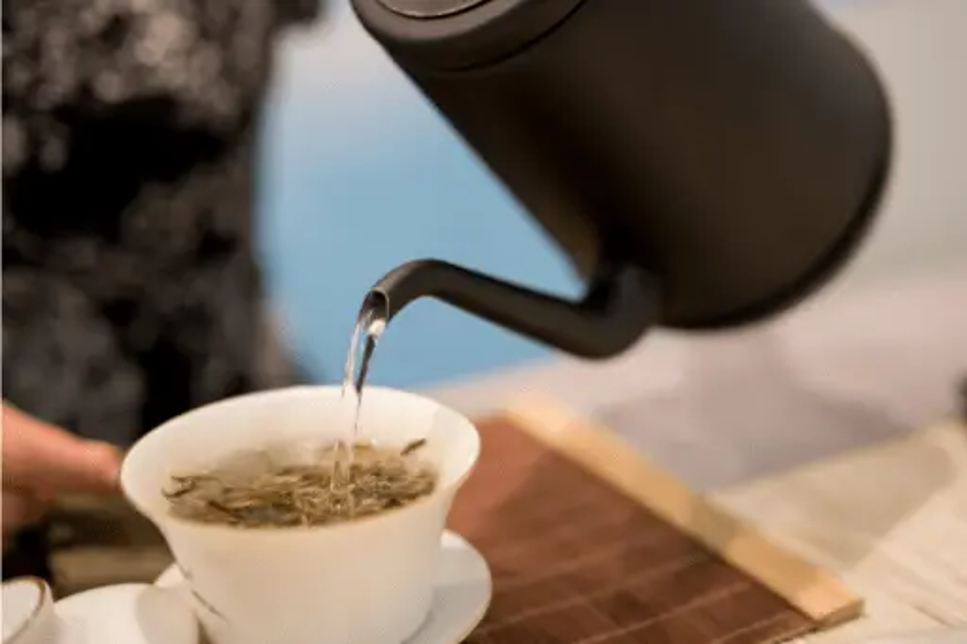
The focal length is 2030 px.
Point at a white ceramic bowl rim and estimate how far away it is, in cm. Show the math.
Position in the image: (305, 529)
Endpoints: (123, 484), (478, 457)
Apparent size = √((478 − 123)² + (484 − 457)²) = 356 px
Physical size ≈ 9.7 cm
Depth = focal length × physical size ÷ apparent size = 2030 × 9.7 ÷ 356 = 55.3 cm
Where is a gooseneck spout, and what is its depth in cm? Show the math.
Position in the image: (533, 308)
Endpoints: (374, 286), (654, 320)
Apparent size = √((654 − 374)² + (320 − 286)²) = 282 px
Physical size ≈ 8.9 cm
Depth = focal length × physical size ÷ apparent size = 2030 × 8.9 ÷ 282 = 64.1 cm
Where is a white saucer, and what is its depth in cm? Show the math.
Position in the image: (450, 592)
Endpoints: (155, 584), (491, 592)
Apparent size = √((491 − 155)² + (592 − 584)²) = 336 px
Physical size ≈ 10.1 cm
Depth = focal length × physical size ÷ apparent size = 2030 × 10.1 ÷ 336 = 61.0 cm
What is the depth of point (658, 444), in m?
0.828
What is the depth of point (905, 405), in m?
0.832
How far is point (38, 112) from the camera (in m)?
0.797
